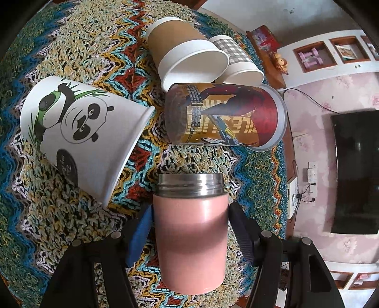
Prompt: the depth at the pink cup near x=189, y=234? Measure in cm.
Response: 8.9 cm

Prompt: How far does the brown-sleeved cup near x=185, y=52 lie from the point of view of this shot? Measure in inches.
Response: 3.5 in

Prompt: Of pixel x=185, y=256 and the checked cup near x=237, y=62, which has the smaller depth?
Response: Pixel x=185, y=256

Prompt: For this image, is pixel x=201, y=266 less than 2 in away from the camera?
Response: No

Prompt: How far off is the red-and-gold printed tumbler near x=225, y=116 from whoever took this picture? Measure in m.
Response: 0.108 m

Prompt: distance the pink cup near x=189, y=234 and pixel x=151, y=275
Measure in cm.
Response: 9.5 cm

